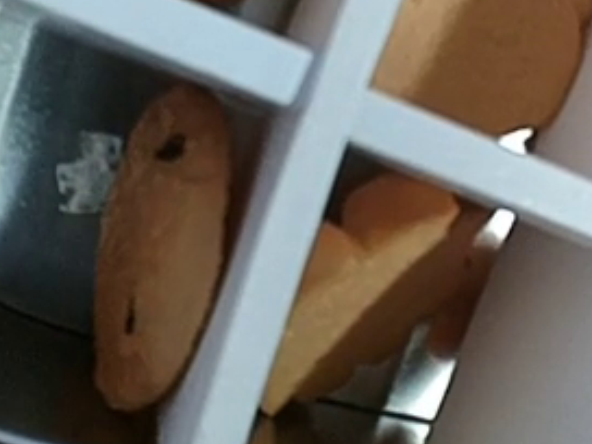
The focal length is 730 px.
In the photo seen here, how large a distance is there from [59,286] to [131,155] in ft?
0.11

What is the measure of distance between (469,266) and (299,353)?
0.03 meters

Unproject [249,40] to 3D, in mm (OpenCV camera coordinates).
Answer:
(-5, -16, 66)

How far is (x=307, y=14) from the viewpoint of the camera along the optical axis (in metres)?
0.08

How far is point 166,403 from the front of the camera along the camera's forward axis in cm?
8.3

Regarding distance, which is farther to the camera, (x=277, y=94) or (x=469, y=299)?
(x=469, y=299)

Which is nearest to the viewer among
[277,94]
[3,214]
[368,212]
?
[277,94]

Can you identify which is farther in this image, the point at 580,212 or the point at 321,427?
the point at 321,427

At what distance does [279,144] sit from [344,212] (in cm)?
2.4

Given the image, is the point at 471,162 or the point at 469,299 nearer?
the point at 471,162

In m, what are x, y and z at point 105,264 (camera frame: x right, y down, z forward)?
(-0.025, 0.006, 0.093)

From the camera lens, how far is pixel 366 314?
101 millimetres

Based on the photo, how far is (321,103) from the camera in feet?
0.22

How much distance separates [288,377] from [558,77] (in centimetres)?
6.1

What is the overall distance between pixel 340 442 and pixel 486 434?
0.02 metres

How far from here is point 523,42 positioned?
4.09 inches

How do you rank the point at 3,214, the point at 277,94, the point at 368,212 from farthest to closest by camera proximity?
the point at 3,214 > the point at 368,212 > the point at 277,94

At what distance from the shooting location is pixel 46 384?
9.2cm

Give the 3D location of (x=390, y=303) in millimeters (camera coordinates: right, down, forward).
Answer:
(13, 12, 103)

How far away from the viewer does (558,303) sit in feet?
0.30

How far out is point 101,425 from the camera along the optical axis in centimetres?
8.5

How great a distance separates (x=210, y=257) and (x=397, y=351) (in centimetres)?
5.2

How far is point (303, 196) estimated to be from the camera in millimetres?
67
